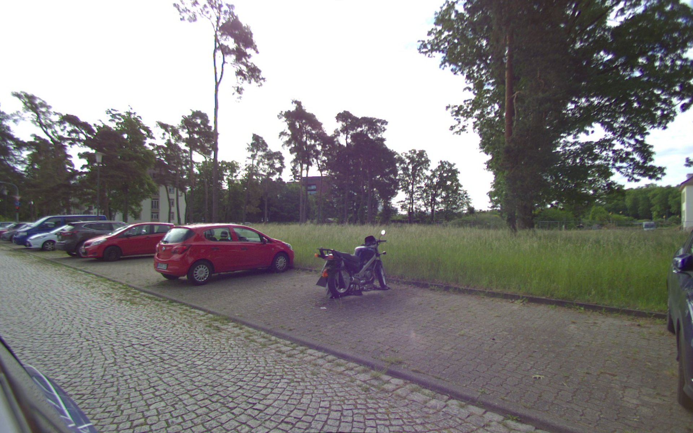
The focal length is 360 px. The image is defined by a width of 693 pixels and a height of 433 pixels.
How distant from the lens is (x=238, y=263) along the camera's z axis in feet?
31.3

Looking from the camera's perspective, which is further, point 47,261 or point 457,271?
point 47,261

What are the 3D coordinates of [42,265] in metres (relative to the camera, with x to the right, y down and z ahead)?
(-11.67, 1.90, 14.08)

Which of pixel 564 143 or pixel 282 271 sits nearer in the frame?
pixel 282 271

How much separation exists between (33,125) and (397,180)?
2104 inches

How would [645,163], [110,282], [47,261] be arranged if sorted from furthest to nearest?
1. [645,163]
2. [47,261]
3. [110,282]

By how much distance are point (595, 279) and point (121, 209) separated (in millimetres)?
74307

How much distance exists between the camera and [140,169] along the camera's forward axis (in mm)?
56944

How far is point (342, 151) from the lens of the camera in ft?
209

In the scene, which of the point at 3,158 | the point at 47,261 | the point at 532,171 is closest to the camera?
the point at 47,261

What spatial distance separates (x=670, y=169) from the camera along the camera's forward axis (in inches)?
890

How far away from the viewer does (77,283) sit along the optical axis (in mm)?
9252

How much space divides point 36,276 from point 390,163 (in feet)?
164

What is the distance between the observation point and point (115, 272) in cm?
1156

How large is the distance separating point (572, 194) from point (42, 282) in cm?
2804

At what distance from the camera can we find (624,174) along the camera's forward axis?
24854mm

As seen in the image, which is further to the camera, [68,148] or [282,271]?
[68,148]

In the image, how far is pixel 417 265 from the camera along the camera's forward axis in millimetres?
9236

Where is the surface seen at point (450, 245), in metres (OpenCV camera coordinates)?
(2.77, 0.74, 9.10)

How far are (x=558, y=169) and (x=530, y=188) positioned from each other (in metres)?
3.44

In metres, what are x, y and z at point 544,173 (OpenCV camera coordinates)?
(11.86, -2.36, 20.96)

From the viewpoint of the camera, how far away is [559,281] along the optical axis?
7.11m

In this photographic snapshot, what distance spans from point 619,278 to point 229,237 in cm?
872
